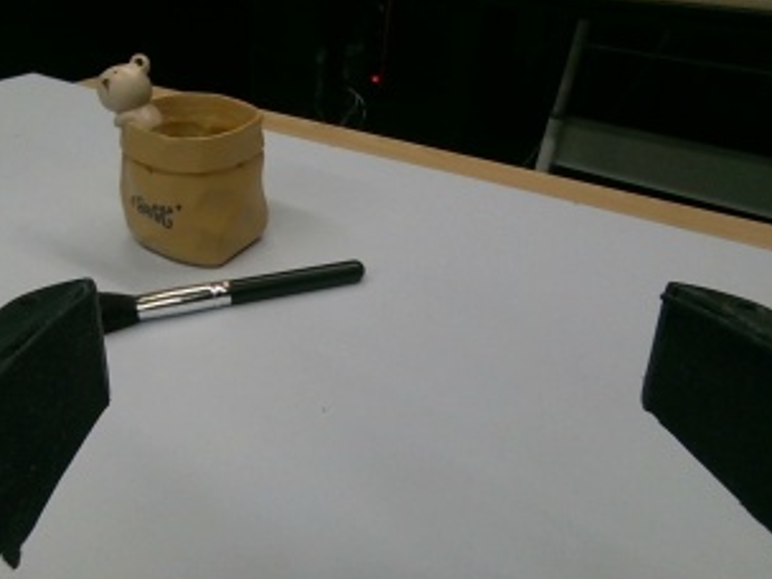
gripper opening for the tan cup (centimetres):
7.4
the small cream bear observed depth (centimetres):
27.5
